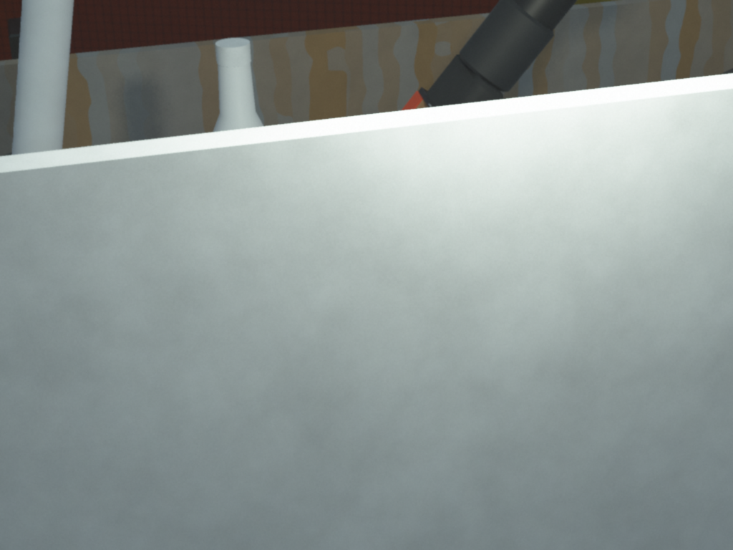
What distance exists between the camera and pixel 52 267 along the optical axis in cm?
58.1

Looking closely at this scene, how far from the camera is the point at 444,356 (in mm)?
655

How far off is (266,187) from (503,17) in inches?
25.46

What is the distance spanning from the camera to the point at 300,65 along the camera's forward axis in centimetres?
166.6

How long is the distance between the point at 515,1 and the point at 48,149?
1.659 feet

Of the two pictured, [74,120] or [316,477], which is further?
[74,120]

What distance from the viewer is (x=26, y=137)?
1346 mm

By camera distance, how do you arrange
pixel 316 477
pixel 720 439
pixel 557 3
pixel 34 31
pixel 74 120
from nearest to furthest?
pixel 316 477 < pixel 720 439 < pixel 557 3 < pixel 34 31 < pixel 74 120

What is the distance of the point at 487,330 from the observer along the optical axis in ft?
2.15

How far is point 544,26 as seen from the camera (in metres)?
1.18

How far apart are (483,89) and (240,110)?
22.1cm

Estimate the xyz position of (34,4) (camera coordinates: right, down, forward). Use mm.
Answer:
(-332, -270, 1312)

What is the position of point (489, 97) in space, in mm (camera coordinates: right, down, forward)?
(112, -162, 1195)

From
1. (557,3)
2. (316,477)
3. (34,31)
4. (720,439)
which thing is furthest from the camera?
(34,31)

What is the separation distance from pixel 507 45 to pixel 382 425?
23.87 inches

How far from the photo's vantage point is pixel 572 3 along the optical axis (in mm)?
1186

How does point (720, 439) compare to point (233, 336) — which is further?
point (720, 439)

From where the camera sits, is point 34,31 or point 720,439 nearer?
point 720,439

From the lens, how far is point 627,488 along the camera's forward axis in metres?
0.72

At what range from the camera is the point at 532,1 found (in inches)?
46.32

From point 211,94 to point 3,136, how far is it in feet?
0.85

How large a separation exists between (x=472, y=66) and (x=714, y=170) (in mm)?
571

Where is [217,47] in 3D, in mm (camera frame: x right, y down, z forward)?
(-128, -196, 1135)
